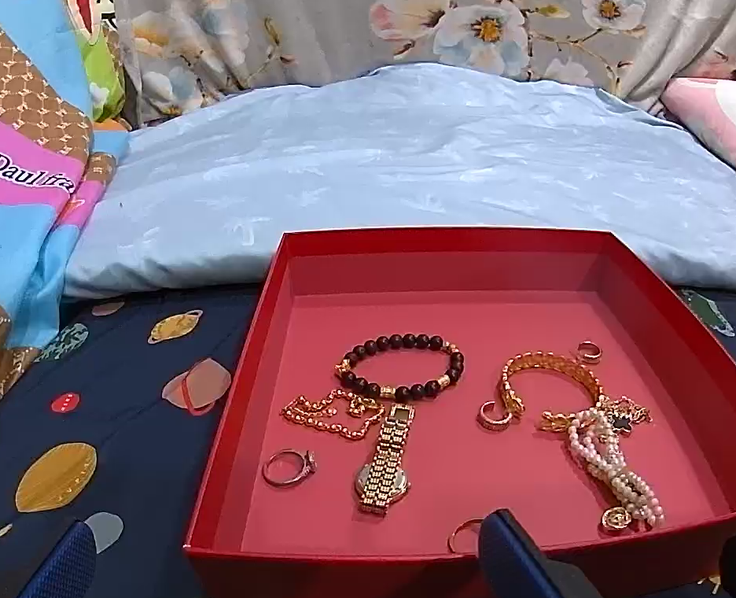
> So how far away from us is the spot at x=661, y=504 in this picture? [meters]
Looks like 0.178 meters.
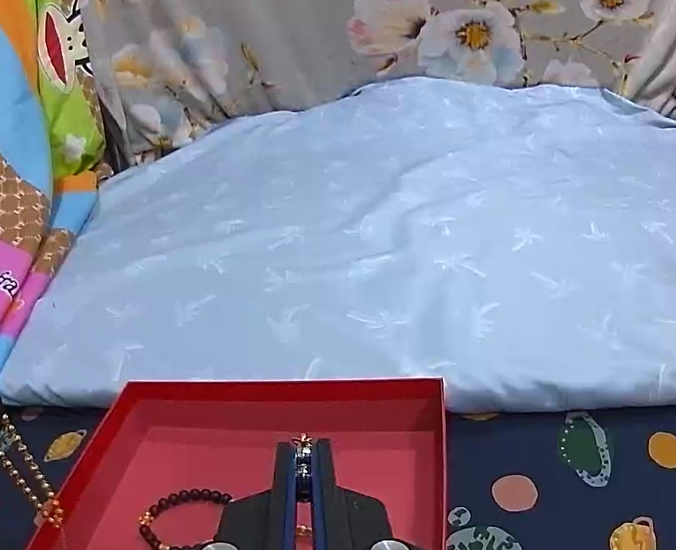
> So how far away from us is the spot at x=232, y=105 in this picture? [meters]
Looks like 1.067 meters.
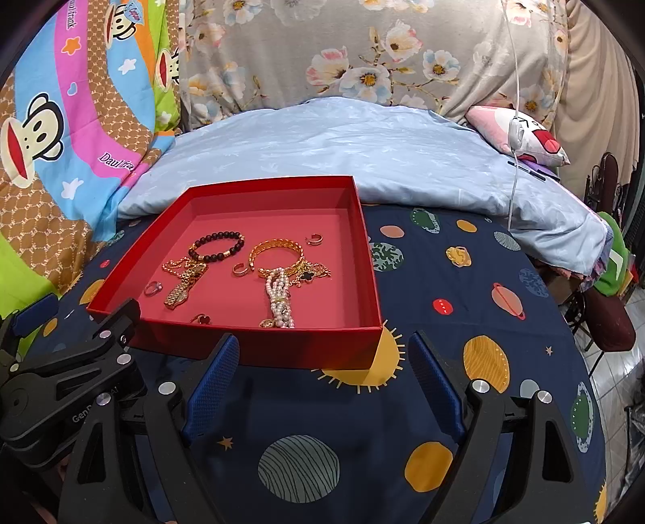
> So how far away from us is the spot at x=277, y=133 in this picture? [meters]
Looks like 0.613 meters.
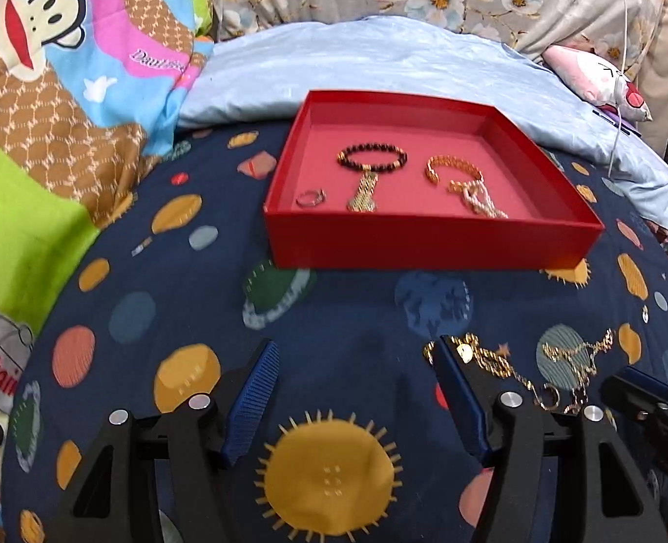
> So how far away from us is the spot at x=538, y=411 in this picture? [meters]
Looks like 0.063 meters.
